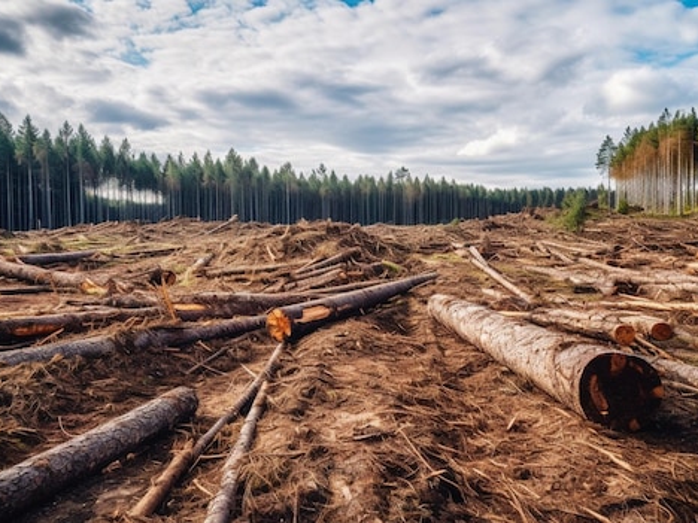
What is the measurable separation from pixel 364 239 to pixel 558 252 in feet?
21.6

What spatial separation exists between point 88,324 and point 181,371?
7.05 feet

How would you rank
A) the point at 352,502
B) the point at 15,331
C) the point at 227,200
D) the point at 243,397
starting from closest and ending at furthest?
the point at 352,502, the point at 243,397, the point at 15,331, the point at 227,200

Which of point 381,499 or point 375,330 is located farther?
point 375,330

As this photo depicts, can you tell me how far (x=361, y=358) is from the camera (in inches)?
272

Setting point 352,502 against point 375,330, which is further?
point 375,330

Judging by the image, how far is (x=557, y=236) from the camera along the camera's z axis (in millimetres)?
21782

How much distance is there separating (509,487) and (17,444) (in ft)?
13.8

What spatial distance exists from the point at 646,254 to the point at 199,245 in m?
16.3

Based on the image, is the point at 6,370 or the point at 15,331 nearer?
the point at 6,370

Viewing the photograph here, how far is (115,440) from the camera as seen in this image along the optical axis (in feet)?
13.5

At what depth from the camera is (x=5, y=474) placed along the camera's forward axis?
337 cm

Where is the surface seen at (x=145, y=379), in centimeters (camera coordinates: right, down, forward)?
(-267, 155, 626)

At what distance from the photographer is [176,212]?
70.6 m

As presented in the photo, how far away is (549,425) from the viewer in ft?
15.0

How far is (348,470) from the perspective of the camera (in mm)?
3633

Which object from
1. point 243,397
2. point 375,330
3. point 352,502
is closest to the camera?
point 352,502

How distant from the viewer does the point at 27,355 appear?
5925mm

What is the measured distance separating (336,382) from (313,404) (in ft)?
2.28

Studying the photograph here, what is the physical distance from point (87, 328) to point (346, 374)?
4.47 m

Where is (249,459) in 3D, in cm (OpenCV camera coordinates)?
(-79, 158, 380)

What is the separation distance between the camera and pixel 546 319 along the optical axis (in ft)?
22.2

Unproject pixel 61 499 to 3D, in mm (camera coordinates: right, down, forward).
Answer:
(-2134, 1773, 3541)
